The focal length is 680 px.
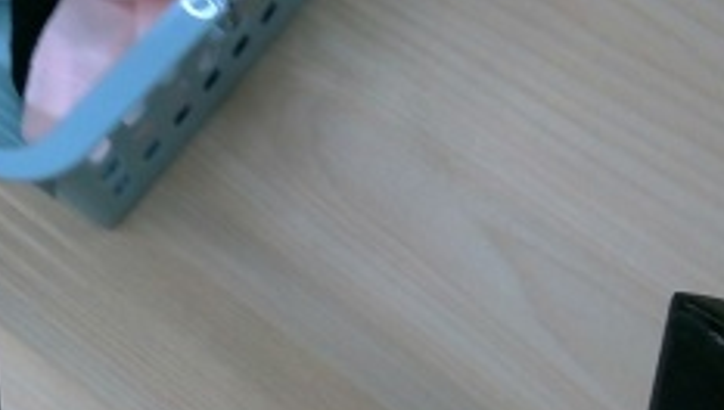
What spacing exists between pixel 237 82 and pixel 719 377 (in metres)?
0.190

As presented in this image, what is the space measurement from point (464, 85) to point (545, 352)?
3.78 inches

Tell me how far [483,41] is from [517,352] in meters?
0.111

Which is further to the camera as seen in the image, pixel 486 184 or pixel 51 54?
pixel 486 184

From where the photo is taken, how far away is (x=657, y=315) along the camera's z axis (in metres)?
0.233

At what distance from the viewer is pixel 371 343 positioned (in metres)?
0.220

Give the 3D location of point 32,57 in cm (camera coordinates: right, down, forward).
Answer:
(-10.8, -4.9, 21.3)

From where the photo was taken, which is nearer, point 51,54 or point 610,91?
point 51,54

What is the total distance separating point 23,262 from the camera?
8.42 inches

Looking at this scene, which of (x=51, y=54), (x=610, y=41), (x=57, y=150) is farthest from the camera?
(x=610, y=41)

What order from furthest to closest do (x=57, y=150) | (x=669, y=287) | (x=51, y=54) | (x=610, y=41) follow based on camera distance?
(x=610, y=41), (x=669, y=287), (x=51, y=54), (x=57, y=150)

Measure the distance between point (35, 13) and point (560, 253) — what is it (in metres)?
0.191

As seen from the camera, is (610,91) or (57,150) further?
(610,91)

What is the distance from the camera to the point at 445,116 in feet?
0.807

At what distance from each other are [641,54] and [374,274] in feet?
0.411

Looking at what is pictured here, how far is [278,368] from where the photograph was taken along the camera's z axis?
21.4 centimetres

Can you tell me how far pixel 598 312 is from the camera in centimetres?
23.1

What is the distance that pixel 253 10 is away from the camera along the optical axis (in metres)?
0.213

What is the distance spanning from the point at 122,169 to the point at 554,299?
0.144 metres

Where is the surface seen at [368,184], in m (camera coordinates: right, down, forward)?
(0.001, -0.007, 0.235)

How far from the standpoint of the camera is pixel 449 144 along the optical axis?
24.3 cm

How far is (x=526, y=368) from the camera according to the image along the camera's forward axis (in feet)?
0.732

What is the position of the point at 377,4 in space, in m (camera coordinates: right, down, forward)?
(0.004, -0.072, 0.256)
